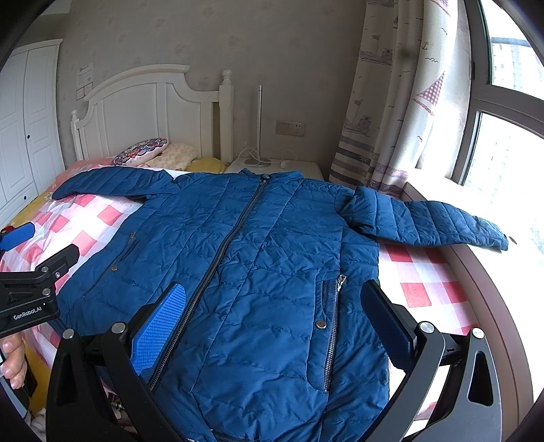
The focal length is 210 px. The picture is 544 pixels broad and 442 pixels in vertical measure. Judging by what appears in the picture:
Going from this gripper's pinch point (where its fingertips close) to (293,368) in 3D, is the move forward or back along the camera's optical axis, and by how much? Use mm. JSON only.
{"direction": "forward", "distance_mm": 49}

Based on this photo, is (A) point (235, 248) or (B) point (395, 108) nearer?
(A) point (235, 248)

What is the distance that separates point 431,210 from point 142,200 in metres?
0.74

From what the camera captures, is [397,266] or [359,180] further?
[359,180]

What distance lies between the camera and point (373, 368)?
172 millimetres

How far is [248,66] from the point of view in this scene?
0.93 metres

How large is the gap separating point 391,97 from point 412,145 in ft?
0.79

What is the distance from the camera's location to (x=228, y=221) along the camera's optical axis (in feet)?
1.33

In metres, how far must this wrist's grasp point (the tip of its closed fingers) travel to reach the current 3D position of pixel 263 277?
0.16

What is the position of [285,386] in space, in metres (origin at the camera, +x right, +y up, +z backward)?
(0.012, -0.157, -0.159)

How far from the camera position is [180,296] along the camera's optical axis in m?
0.10

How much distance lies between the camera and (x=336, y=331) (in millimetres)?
222

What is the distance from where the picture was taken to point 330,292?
27.3 cm

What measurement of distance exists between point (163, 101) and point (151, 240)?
3.771 ft

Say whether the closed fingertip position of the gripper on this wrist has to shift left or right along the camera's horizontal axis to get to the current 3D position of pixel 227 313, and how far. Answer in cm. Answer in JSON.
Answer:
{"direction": "left", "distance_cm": 5.4}

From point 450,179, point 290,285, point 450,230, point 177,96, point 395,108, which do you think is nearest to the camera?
point 290,285

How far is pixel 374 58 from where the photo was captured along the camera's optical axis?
2.078ft

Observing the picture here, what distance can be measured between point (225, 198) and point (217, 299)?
0.29 meters

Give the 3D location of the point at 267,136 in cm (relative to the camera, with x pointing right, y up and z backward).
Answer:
(-3.6, 52.5, -116.5)

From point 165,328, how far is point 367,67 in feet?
3.55

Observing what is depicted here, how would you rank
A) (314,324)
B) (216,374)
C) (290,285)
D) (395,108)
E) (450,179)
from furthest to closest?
1. (450,179)
2. (395,108)
3. (290,285)
4. (314,324)
5. (216,374)

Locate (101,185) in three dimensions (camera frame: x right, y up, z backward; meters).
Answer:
(-0.480, 0.112, -0.432)

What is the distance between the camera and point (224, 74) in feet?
3.03

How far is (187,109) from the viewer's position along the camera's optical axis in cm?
104.4

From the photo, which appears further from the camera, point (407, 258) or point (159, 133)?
point (159, 133)

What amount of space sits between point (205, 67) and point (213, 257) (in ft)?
3.90

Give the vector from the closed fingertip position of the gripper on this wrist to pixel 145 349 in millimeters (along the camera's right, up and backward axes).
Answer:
(-50, -11, 70)
